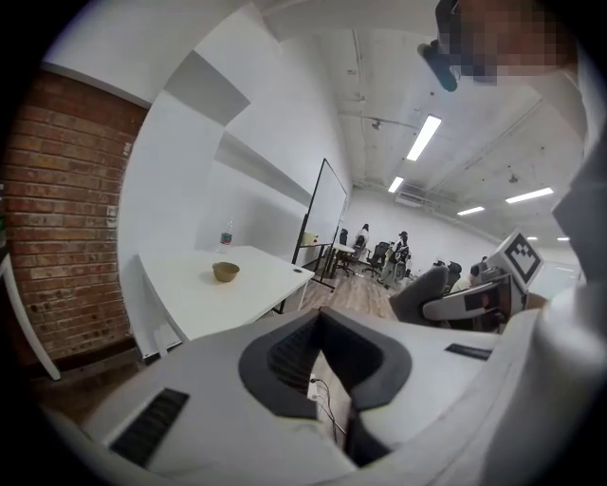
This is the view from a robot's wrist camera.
camera to the spot at pixel [389, 140] distance pls
(Unit: centimeters)
Answer:
239 cm.
Could you estimate how much farther the spot at pixel [438, 247] is from the camera than the whiteboard @ [322, 214]? (Unit: centimeters)
Answer:
238 cm.
What distance separates the wood plank floor @ [365, 294] from the camera? (Unit: centimeters)
Answer:
265 cm.
How much distance separates the camera from the spot at pixel [438, 196]? (Unit: centimeters)
Answer:
364 cm.
What's the z-distance of the bottle @ [227, 235] from the camera? (Unit: centimeters)
Answer:
82 cm.
